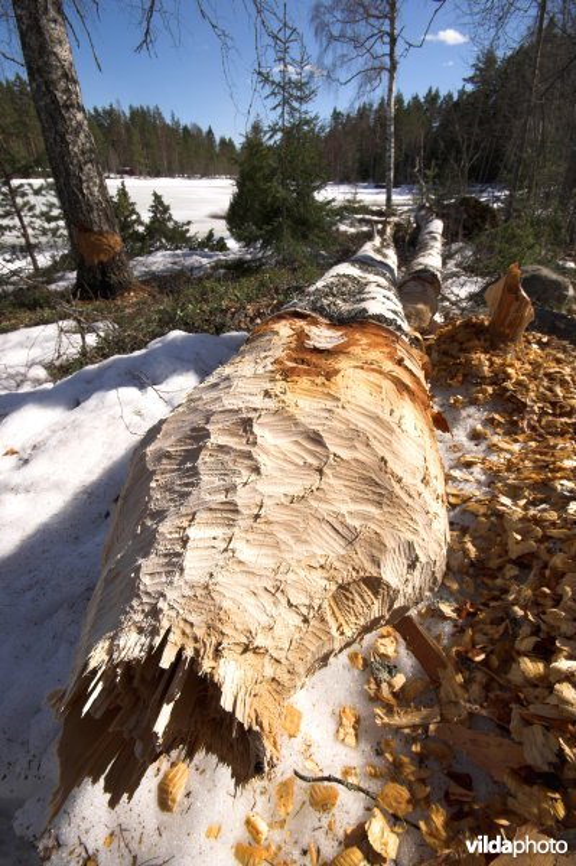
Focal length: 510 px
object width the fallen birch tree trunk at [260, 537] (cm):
35.2
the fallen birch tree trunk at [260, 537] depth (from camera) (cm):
56.5
